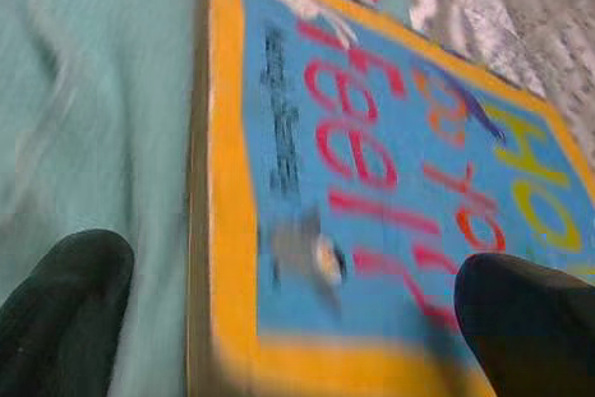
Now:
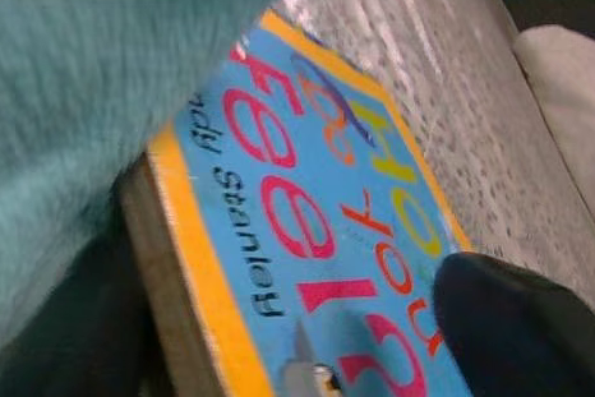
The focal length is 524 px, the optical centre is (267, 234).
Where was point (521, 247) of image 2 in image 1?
out of view
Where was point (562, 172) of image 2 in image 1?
out of view
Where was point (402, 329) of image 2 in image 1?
hidden
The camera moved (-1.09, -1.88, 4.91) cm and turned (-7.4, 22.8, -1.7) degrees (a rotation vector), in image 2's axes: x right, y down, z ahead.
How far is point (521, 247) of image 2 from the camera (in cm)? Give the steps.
Same point in image 1: out of view, so can't triangulate
Depth ≈ 31.4 cm
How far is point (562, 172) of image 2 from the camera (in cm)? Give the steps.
Same point in image 1: out of view, so can't triangulate
Depth ≈ 61.1 cm
